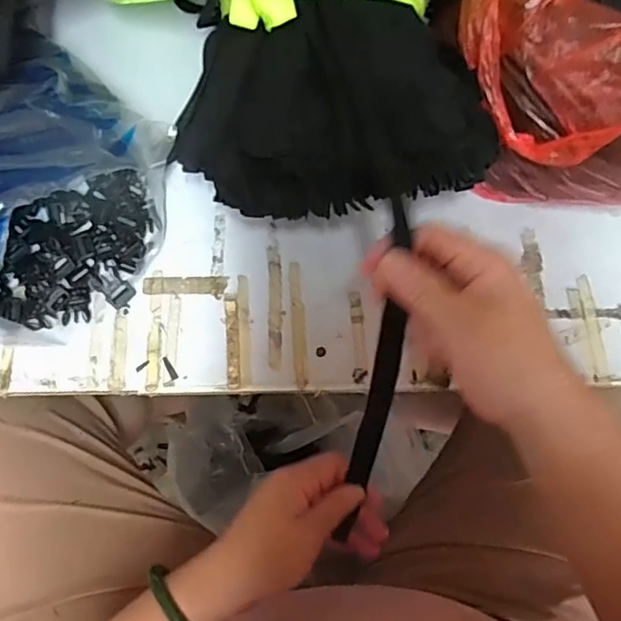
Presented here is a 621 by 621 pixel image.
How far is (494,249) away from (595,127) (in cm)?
12.9

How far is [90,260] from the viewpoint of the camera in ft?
1.454

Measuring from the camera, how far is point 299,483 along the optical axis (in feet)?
1.265

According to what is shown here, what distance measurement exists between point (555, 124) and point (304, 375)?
0.247 meters

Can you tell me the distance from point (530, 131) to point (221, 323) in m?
0.265

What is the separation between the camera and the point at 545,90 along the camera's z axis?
1.240 ft

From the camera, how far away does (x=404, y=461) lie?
29.37 inches

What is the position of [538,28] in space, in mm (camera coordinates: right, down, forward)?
(143, -178, 363)

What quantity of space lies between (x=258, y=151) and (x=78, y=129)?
13.7 cm

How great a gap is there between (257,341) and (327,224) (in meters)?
0.112

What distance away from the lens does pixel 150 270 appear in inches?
17.70

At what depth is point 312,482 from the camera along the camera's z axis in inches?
15.28

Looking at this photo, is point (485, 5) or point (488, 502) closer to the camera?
point (485, 5)

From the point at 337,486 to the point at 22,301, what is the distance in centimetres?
28.1

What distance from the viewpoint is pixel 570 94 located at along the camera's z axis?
0.370m

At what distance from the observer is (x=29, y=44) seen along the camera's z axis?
1.461 feet

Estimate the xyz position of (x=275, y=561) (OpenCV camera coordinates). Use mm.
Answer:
(-23, 158, 360)

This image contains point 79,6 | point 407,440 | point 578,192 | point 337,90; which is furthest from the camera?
point 407,440

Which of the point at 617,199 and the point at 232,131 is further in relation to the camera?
the point at 617,199

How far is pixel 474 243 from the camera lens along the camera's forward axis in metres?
0.312

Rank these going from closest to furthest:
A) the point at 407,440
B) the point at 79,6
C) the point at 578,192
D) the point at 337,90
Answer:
the point at 337,90 → the point at 578,192 → the point at 79,6 → the point at 407,440

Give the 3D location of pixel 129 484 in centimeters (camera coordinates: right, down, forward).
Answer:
(-17.1, 16.4, 52.5)

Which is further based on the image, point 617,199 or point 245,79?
point 617,199
